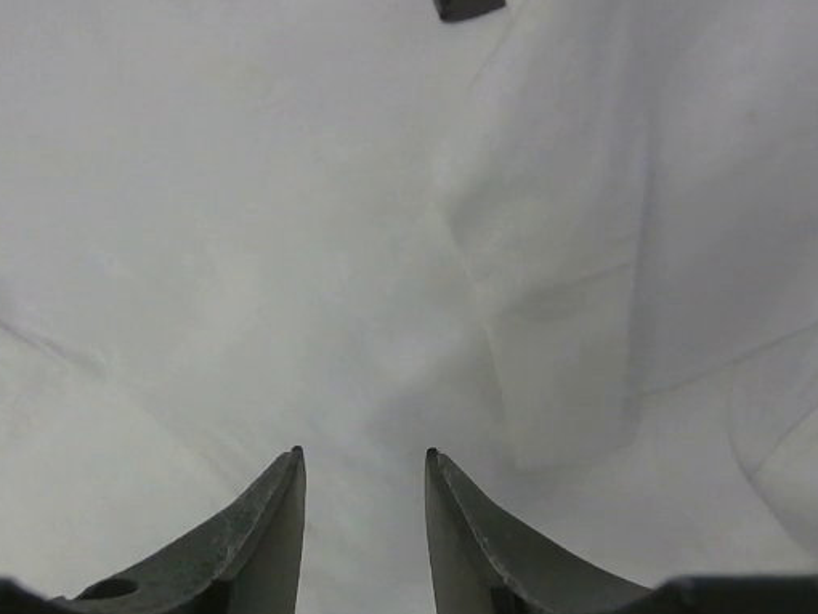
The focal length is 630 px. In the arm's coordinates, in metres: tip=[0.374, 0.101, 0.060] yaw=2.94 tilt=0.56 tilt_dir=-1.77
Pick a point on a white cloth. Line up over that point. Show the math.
White cloth: pixel (186, 238)
Where the gripper would land: (364, 409)
Error right in the picture ≈ -0.049 m
Error up in the picture ≈ 0.051 m
Picture right, in the arm's axes = (cos(yaw), sin(yaw)) = (cos(2.94), sin(2.94)) = (-0.980, 0.200)
Picture up, in the arm's axes = (-sin(yaw), cos(yaw)) = (-0.200, -0.980)
Move = error right × picture right + error up × picture up = -0.049 × (-0.980, 0.200) + 0.051 × (-0.200, -0.980) = (0.038, -0.060) m
Goal = tip + move = (0.374, 0.101) + (0.038, -0.060) = (0.412, 0.041) m
Distance to move = √(0.038² + (-0.060)²) = 0.071 m
Lined up before moving (within 0.02 m)? 0.071 ≥ 0.02, so no
